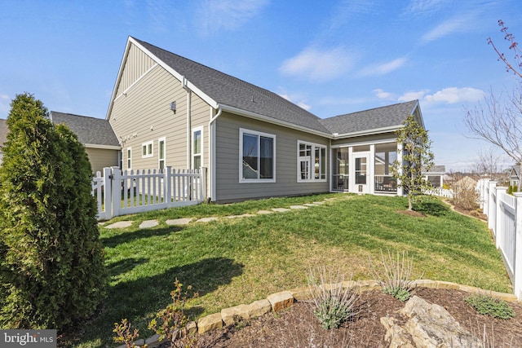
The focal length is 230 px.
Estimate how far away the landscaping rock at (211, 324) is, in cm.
186.0
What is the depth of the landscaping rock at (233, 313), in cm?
197.6
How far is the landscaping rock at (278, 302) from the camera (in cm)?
217.2
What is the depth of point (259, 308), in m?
2.062
